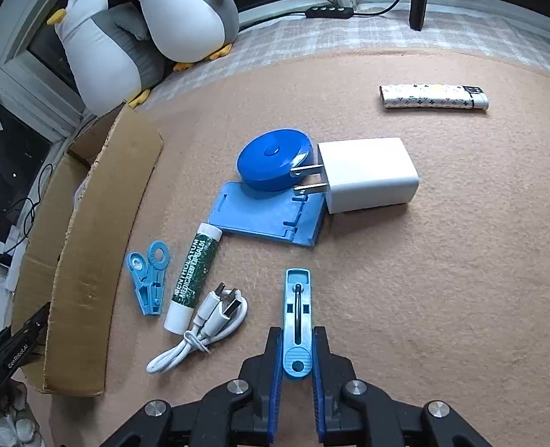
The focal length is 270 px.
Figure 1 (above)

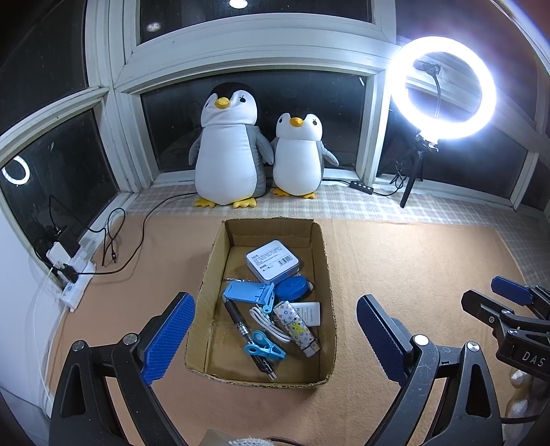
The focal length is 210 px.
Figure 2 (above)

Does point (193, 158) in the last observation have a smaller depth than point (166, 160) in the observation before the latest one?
Nope
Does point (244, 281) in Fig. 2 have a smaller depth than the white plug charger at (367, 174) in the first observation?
Nope
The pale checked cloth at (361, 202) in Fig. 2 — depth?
50.6 centimetres
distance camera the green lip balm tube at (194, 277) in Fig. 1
15.4 centimetres
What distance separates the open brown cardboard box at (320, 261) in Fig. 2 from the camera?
32.2 centimetres
